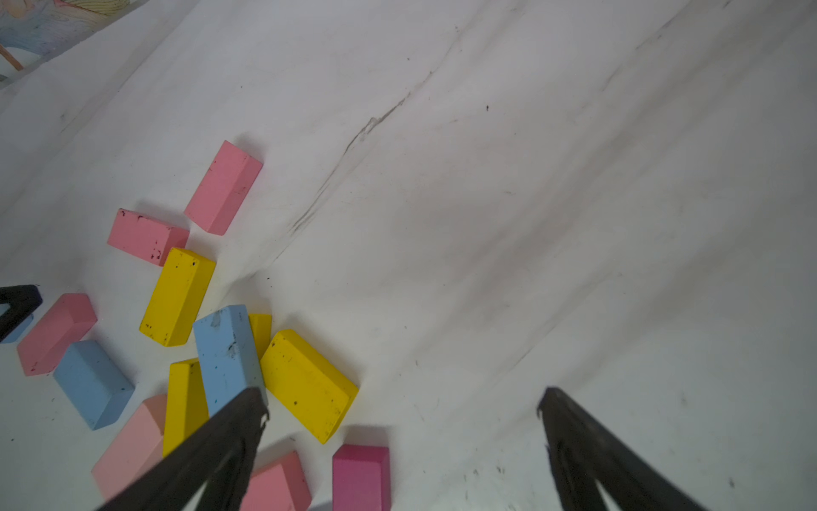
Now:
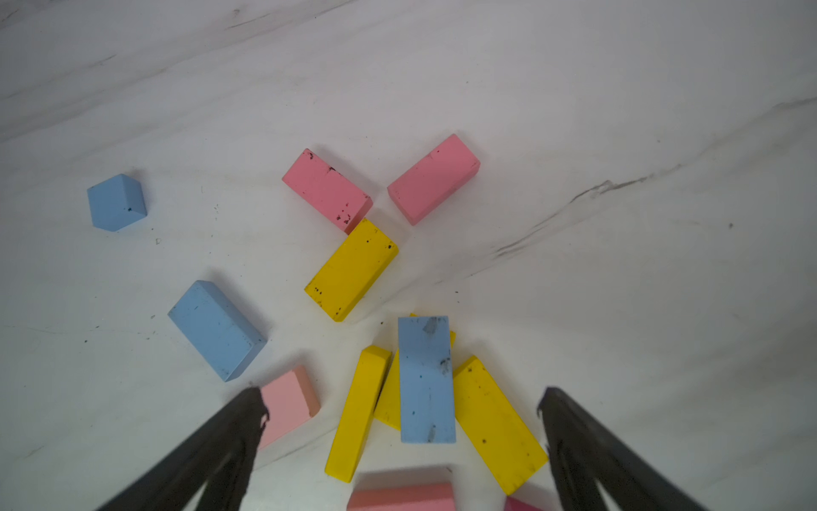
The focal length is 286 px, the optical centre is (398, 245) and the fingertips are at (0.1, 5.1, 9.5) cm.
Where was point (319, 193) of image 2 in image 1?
[135, 242]
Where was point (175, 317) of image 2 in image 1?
[59, 378]
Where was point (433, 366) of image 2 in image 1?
[223, 354]
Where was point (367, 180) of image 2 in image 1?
[177, 213]
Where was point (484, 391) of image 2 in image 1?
[287, 358]
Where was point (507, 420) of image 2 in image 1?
[309, 377]
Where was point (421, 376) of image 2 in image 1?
[216, 367]
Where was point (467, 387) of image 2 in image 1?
[274, 360]
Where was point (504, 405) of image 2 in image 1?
[305, 364]
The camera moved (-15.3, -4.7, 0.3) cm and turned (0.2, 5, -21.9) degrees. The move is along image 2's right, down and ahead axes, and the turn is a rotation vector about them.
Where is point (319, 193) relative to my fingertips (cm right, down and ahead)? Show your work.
In image 1: (135, 242)
Lens distortion: small
With the camera's turn undone = (135, 242) rotated by (-0.2, -5, 21.9) degrees = (108, 131)
Parallax in x = 108 − 319 = -211 px
Pixels from centre = 108 − 398 = -290 px
Depth = (focal length × move right − pixels from centre × move ahead) ÷ parallax = (286 × (-15.3) − (-290) × 0.3) ÷ (-211) = (-4375.8 − (-87)) ÷ (-211) = -4288.8 ÷ (-211) = 20.3 cm
Right of the camera ≈ -5.6 cm
Down from the camera ≈ -3.4 cm
Offset = (right, down, depth) − fingertips = (-5.6, -3.4, 20.3) − (0.1, 5.1, 9.5) = (-5.7, -8.5, 10.8) cm
Between the fingers? no
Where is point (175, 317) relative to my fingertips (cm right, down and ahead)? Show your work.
In image 1: (59, 378)
Lens distortion: small
With the camera's turn undone = (59, 378) rotated by (-0.2, -5, 21.9) degrees = (-39, 237)
Parallax in x = -39 − 175 = -214 px
Pixels from centre = -39 − 398 = -437 px
Depth = (focal length × move right − pixels from centre × move ahead) ÷ parallax = (286 × (-15.3) − (-437) × 0.3) ÷ (-214) = (-4375.8 − (-131.1)) ÷ (-214) = -4244.7 ÷ (-214) = 19.8 cm
Right of the camera ≈ -15.4 cm
Down from the camera ≈ 4.7 cm
Offset = (right, down, depth) − fingertips = (-15.4, 4.7, 19.8) − (0.1, 5.1, 9.5) = (-15.5, -0.4, 10.3) cm
Between the fingers? no
